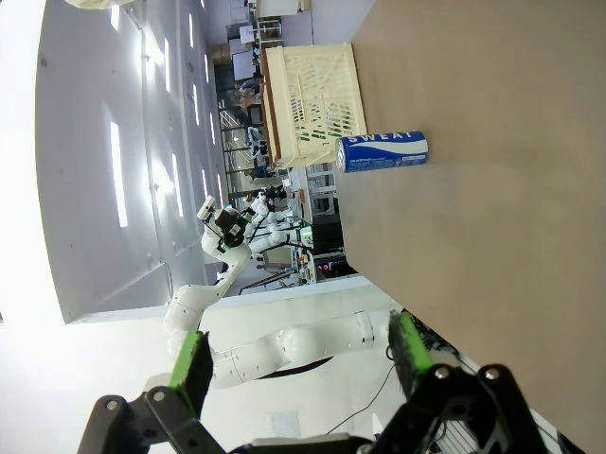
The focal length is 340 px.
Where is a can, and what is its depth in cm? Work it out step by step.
Location: (371, 151)
Opposite edges: (379, 135), (383, 168)
Size in pixels = sqrt((383 - 379)^2 + (168 - 135)^2) = 33 px
Actual size ≈ 4.8 cm
Depth = focal length * actual size / size in pixels = 340 * 4.8 / 33 = 49.5 cm
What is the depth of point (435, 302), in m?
0.53
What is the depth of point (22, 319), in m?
1.78
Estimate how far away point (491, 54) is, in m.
0.28
